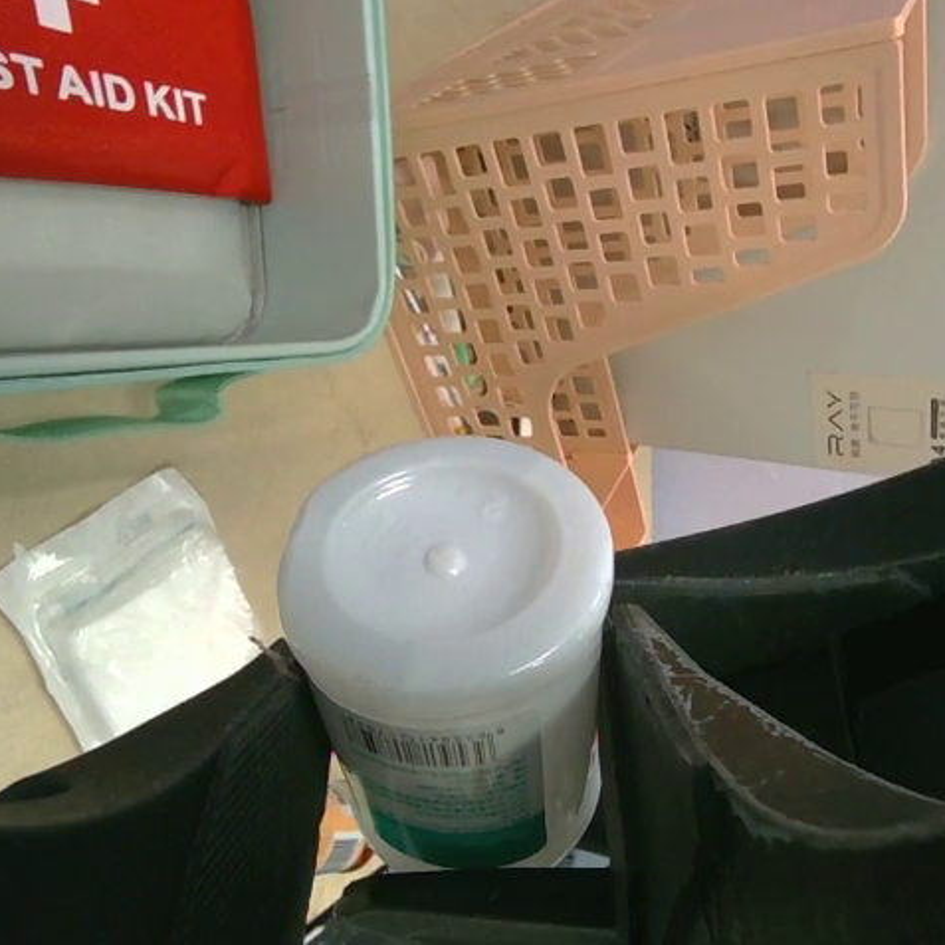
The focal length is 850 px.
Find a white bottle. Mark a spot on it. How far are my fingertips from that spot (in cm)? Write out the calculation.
Where the fingertips would meet: pixel (485, 622), depth: about 14.8 cm
White bottle: pixel (444, 577), depth: about 10.9 cm
Forward = object depth - fingertip depth = 10.9 - 14.8 = -3.9 cm
Right of the fingertips: about -0.3 cm
Down from the fingertips: about -1.2 cm
Distance = sqrt(forward^2 + right^2 + down^2) = sqrt((-3.9)^2 + (-0.3)^2 + (-1.2)^2) = 4.1 cm
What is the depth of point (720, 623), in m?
0.154
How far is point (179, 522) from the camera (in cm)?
36.4
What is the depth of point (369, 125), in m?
0.349
